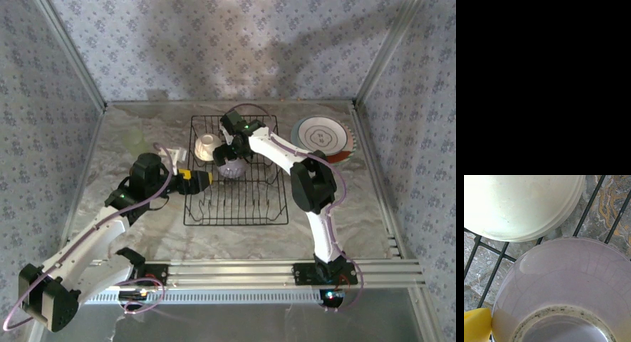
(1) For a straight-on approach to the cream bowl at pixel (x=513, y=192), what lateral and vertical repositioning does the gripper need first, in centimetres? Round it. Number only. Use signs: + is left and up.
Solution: +3, +7
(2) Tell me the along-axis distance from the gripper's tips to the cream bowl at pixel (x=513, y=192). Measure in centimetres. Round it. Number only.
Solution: 2
